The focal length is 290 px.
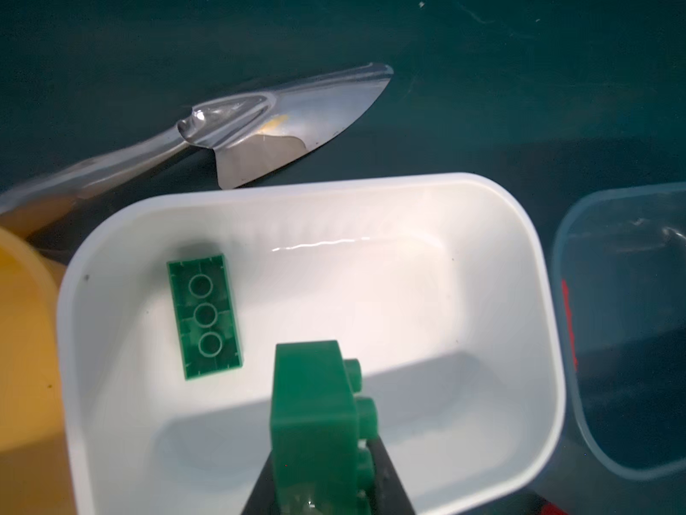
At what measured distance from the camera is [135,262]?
140 mm

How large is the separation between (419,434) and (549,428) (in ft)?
0.248

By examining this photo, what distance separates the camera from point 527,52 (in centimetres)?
28.4

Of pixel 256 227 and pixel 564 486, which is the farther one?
pixel 564 486

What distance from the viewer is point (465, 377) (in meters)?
0.216

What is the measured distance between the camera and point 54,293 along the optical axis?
0.365 feet

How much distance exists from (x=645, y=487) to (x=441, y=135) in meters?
0.332

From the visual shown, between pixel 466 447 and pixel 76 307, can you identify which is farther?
pixel 466 447

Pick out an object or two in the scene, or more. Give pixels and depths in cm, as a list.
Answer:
- metal trowel (273, 129): 20.7 cm
- white tub (385, 303): 21.5 cm
- green brick (314, 415): 6.3 cm

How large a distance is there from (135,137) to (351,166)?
14.9 cm

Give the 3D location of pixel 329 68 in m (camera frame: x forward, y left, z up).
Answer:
(0.232, 0.012, 0.134)

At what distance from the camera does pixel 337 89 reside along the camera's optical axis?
0.755ft

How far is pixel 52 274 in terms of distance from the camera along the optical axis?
0.381 ft

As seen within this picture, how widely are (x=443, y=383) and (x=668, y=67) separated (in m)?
0.374

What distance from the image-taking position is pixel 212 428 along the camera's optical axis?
17.2 cm

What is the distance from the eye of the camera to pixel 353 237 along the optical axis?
0.686 ft

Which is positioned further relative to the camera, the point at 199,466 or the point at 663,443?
the point at 663,443

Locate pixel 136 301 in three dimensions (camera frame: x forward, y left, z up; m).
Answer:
(0.155, 0.118, -0.023)
